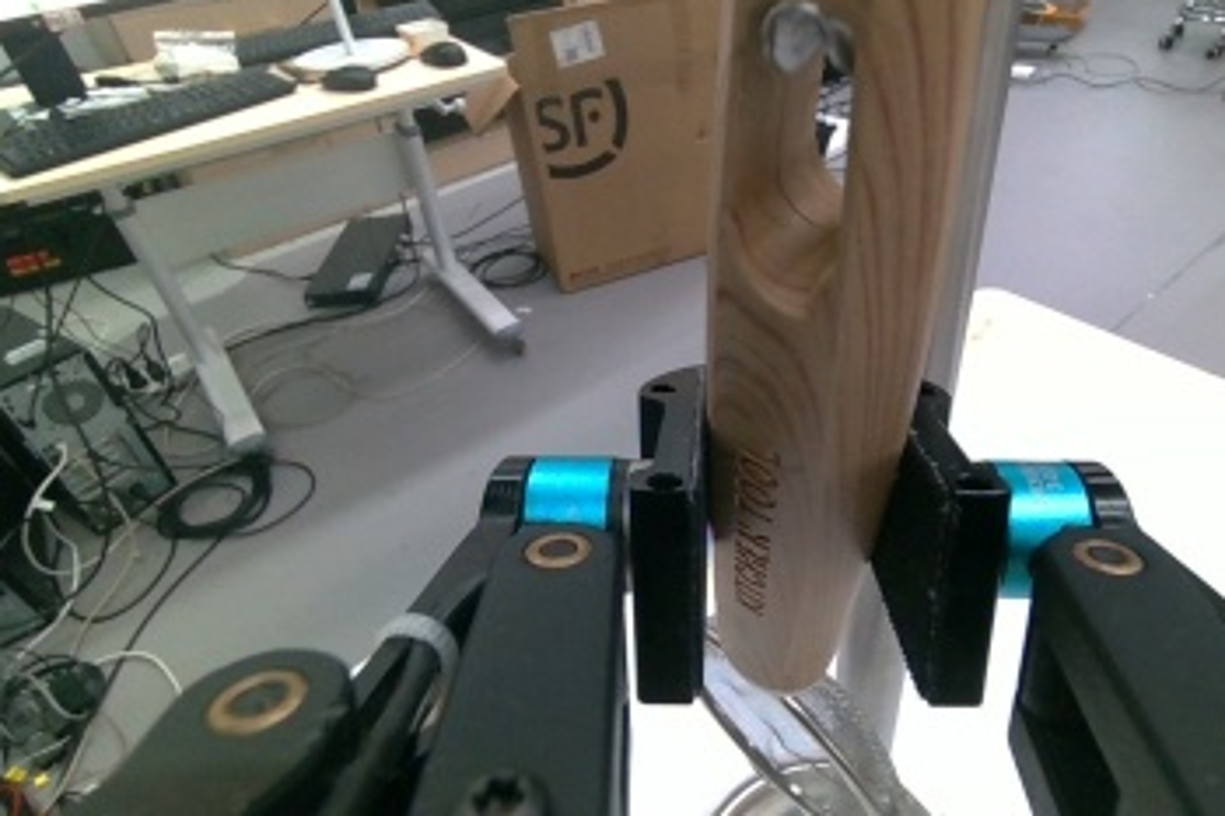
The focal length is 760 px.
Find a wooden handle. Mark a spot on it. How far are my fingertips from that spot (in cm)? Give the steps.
Where the fingertips would meet: at (779, 446), depth ≈ 11.4 cm
Wooden handle: at (831, 250), depth ≈ 8.1 cm
Forward = object depth - fingertip depth = 8.1 - 11.4 = -3.3 cm
Right of the fingertips ≈ 0.3 cm
Down from the fingertips ≈ -2.3 cm
Total distance = √(forward² + right² + down²) = √((-3.3)² + 0.3² + (-2.3)²) = 4.0 cm
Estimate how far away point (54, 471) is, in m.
1.29
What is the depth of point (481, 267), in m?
2.10
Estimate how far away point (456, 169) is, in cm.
255.9
